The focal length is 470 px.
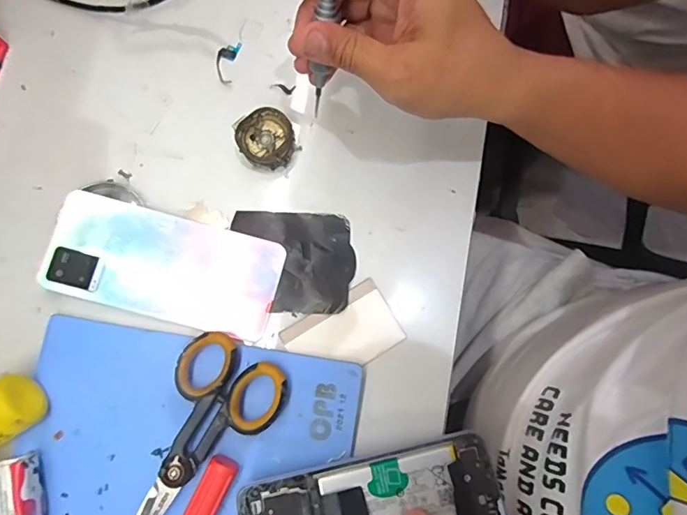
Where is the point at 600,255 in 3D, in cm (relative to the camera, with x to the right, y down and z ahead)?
(35.0, -0.2, 64.5)

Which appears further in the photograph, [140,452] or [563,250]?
[563,250]

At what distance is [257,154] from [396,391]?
0.648 feet

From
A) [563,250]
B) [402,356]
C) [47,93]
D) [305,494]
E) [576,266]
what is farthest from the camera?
[563,250]

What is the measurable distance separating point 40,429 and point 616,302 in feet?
1.51

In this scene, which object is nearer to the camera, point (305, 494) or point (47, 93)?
point (305, 494)

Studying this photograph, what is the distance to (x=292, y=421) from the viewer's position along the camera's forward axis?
0.31 m

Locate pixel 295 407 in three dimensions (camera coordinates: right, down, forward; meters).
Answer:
(-0.032, 0.100, 0.316)

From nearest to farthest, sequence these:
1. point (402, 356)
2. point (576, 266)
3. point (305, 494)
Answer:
point (305, 494) < point (402, 356) < point (576, 266)

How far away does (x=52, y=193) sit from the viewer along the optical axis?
35.4 centimetres

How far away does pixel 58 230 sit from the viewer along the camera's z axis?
1.090ft

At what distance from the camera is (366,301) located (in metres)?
0.34

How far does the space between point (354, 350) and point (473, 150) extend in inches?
6.92

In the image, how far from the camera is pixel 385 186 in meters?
0.36

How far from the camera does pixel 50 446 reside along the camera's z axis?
1.025ft

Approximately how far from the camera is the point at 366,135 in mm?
366

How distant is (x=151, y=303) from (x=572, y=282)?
1.297 feet

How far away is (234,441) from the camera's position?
0.31 meters

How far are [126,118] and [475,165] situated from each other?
27.2 cm

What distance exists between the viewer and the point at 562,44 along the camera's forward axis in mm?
626

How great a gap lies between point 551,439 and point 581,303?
16.8 centimetres

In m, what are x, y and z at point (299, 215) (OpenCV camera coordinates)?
(-0.033, -0.032, 0.352)

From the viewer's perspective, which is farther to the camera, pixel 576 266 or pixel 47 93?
pixel 576 266
